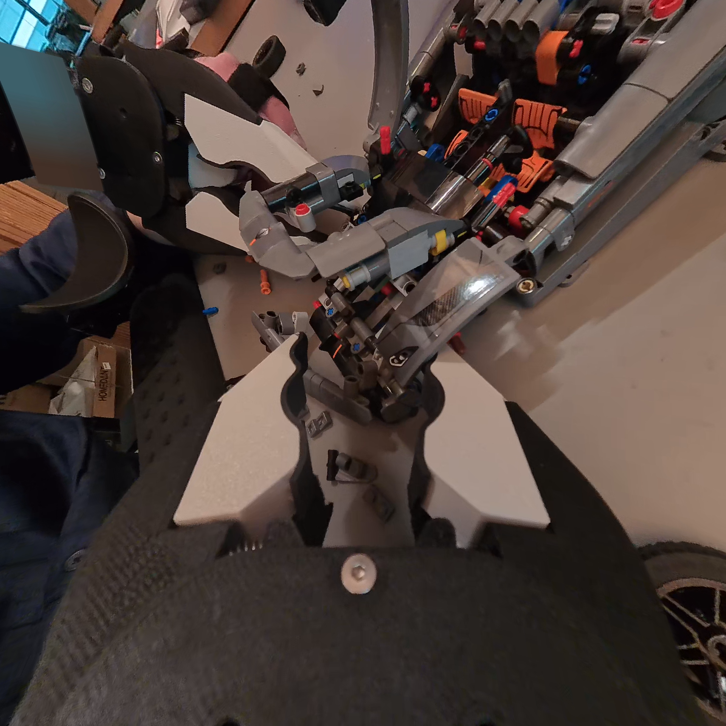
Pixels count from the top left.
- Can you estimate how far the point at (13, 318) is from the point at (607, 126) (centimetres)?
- Around 47.2cm.
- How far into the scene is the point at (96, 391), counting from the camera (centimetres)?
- Around 189.8cm.
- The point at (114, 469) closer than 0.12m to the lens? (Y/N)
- N.
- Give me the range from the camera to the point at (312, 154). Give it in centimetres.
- Around 26.7cm.
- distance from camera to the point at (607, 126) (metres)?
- Around 0.088m.
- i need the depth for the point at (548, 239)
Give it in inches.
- Around 4.0in.
